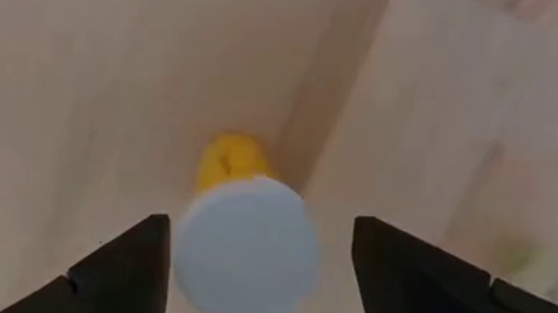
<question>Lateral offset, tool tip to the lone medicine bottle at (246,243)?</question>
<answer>Left 0.6 cm.</answer>
